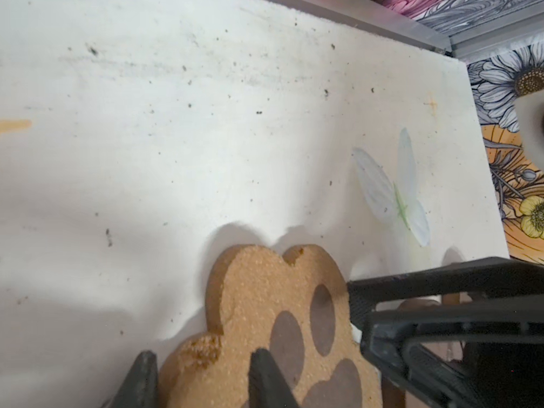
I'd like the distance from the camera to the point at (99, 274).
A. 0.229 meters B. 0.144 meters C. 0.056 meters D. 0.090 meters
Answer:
D
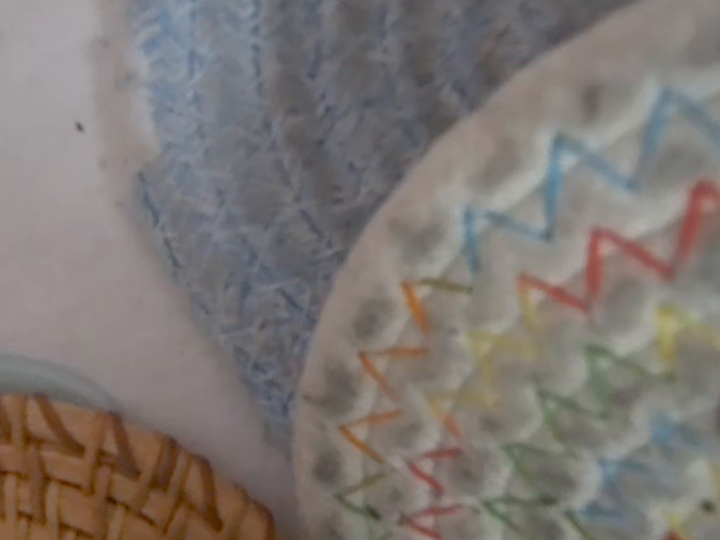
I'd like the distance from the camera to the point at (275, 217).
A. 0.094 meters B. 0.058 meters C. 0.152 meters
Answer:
A
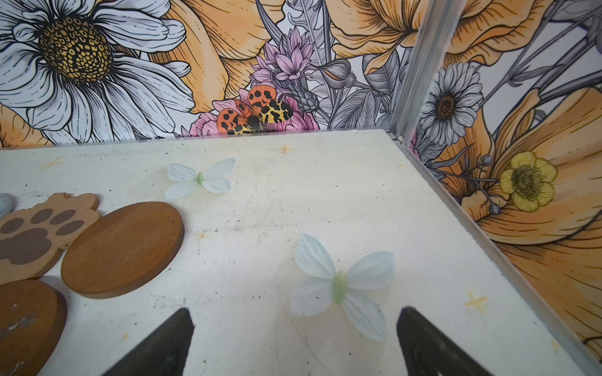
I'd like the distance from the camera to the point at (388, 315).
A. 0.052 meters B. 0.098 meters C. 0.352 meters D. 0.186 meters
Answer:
D
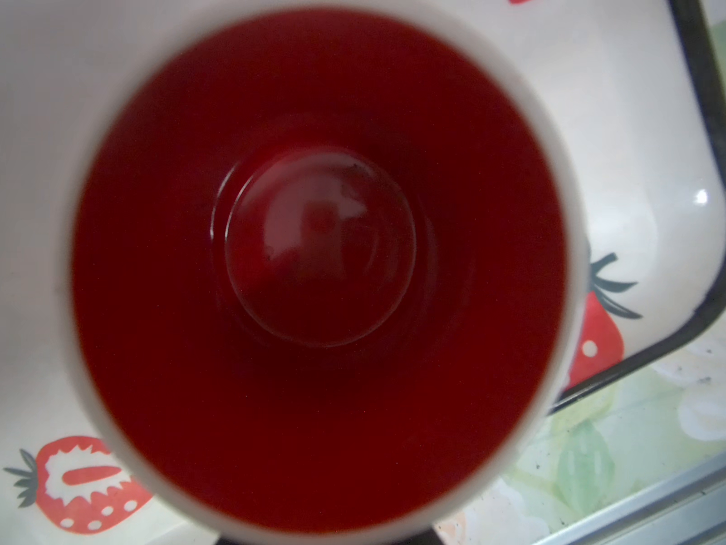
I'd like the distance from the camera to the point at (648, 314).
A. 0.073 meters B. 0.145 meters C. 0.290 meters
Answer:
B
